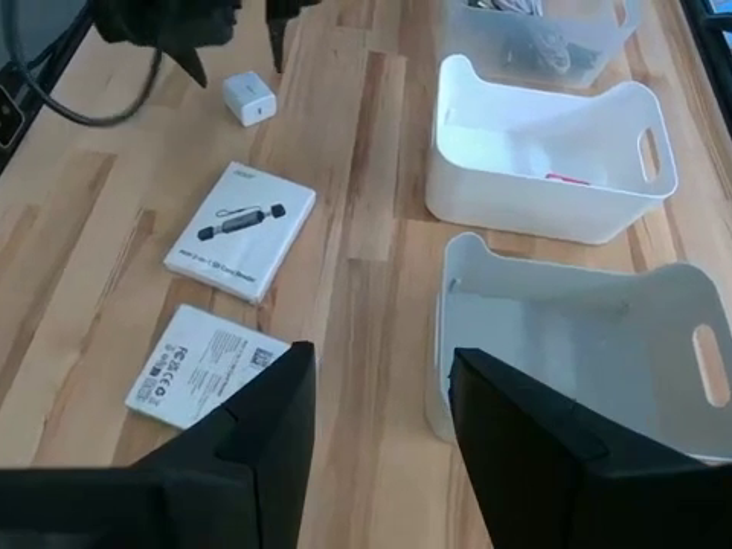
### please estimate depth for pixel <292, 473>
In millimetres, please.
roughly 78mm

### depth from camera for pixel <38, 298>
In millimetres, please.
roughly 372mm

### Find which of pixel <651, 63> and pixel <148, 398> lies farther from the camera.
pixel <651, 63>

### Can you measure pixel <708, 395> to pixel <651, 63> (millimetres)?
roughly 440mm

